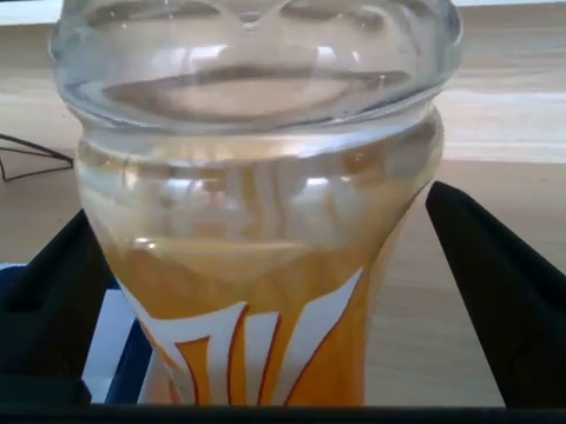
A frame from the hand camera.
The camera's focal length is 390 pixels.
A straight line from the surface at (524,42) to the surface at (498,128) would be 7.8 centimeters long.
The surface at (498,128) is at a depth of 39.3 centimeters.
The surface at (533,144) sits 39.4 centimeters from the camera.
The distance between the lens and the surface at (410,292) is 24.0 centimeters.
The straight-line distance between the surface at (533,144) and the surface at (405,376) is 31.0 centimeters.
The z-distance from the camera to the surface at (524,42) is 35.4 centimeters.
